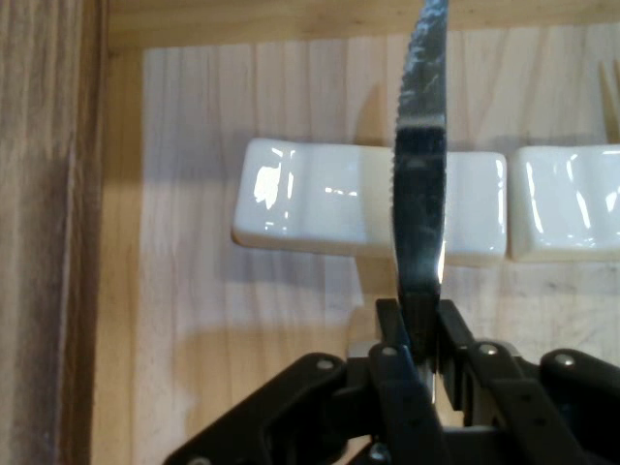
Relative to the camera, the surface at (157, 255) sits at a depth of 25.2 cm.
Along the camera's viewing axis, the surface at (492, 92) is 25.1 cm out.
From the viewpoint of this photo, the surface at (116, 120) is 26.4 cm away.
Of the surface at (436, 332) and the surface at (502, 361), the one in front from the camera's view is the surface at (502, 361).
